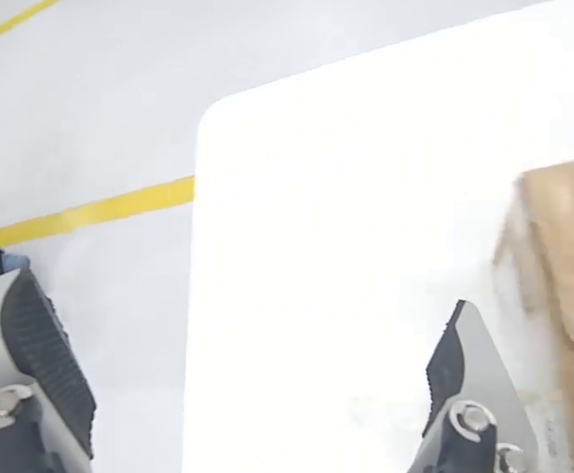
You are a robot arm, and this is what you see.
The 3D distance between the surface at (394, 266) and the surface at (510, 122) comes to 200 mm.
The extra depth of the surface at (74, 14) over the surface at (489, 276) is 1650 mm.
Taking depth into account, the surface at (4, 263) and the surface at (74, 14) are 1386 mm apart.
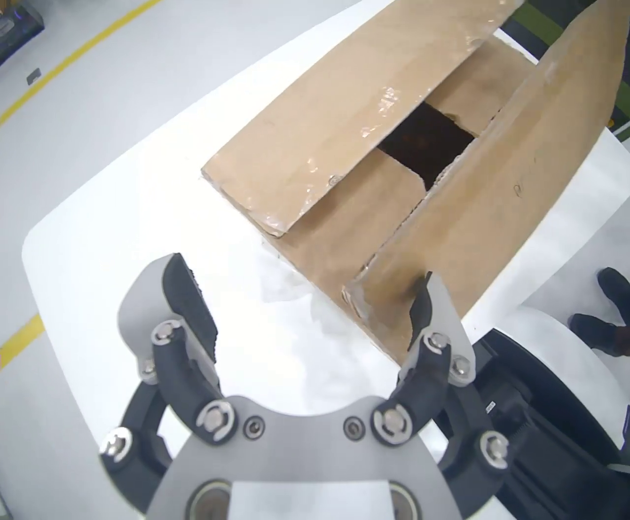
The 3D distance between the surface at (456, 451) and the surface at (328, 475) comes to 46 mm.
The extra depth of the surface at (255, 304) over the surface at (328, 475) is 297 mm.
Taking depth into account, the surface at (193, 86) and the surface at (255, 304) are 1394 mm apart.
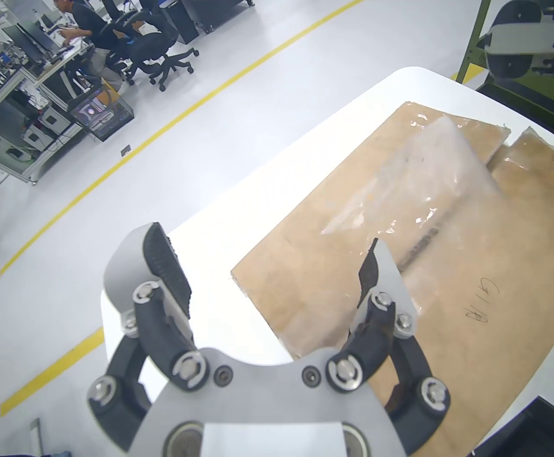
The 3D distance between the surface at (258, 310) and the surface at (494, 238) comes to 224 mm.
The extra depth of the surface at (126, 197) over the surface at (245, 404) is 1616 mm.
Taking depth into account, the surface at (172, 376) and the surface at (461, 368) are 201 mm apart.
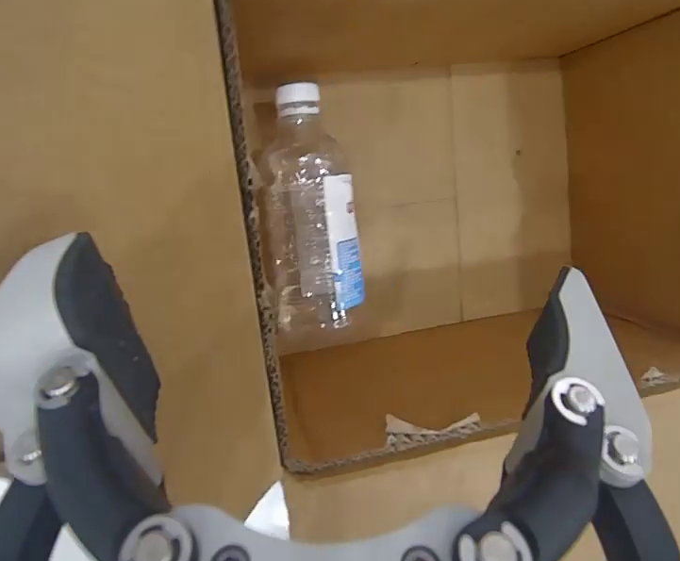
The 3D distance between the surface at (42, 366) and the surface at (78, 386) comes to 10 mm.
The extra depth of the surface at (441, 45) over the surface at (40, 537) is 226 mm.
Taking depth into account, the surface at (310, 503) and the surface at (306, 133) are 223 mm apart.
